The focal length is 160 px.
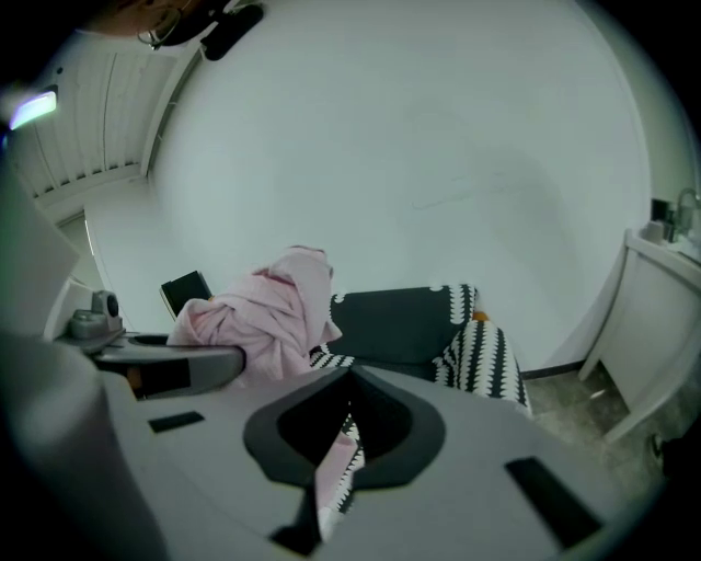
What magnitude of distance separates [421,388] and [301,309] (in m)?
0.126

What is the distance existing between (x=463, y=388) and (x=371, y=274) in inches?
19.89

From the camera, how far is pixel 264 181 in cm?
65.5

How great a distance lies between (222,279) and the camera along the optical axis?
3.764 feet

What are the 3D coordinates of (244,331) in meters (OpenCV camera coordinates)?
(-0.091, 0.042, 0.123)

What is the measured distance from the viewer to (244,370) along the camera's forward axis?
0.117 meters

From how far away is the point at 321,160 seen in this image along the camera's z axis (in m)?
0.539

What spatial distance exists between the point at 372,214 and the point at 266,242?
57.9cm

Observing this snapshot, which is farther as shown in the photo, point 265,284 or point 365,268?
point 365,268

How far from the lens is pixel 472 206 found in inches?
17.23

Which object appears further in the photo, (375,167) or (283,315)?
(375,167)

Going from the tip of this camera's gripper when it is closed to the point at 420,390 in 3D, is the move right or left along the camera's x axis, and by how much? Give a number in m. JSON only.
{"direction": "right", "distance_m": 0.040}

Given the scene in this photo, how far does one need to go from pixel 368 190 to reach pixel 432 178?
0.217 meters

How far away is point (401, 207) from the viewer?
20.68 inches

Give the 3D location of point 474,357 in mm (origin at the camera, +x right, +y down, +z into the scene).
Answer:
(352, 216, 383)

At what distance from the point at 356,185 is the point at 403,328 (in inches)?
22.18

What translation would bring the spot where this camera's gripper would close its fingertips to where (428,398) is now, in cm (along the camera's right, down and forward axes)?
(4.1, -0.2, -4.7)

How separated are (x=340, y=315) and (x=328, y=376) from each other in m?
0.645

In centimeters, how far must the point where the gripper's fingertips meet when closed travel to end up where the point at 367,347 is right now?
65.2

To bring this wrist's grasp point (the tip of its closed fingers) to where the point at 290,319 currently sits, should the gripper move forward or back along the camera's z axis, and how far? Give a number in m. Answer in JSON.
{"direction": "forward", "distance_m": 0.044}

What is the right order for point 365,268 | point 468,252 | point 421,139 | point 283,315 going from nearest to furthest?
point 283,315 → point 421,139 → point 468,252 → point 365,268

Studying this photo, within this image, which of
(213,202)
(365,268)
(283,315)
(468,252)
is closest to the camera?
(283,315)

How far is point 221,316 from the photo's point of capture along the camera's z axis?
118mm

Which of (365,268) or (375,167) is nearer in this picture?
(375,167)

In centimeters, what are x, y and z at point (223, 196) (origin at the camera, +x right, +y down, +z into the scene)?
(-76.6, -51.4, 78.4)

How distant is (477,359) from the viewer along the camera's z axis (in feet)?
1.216

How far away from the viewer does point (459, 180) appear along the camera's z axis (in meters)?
0.419
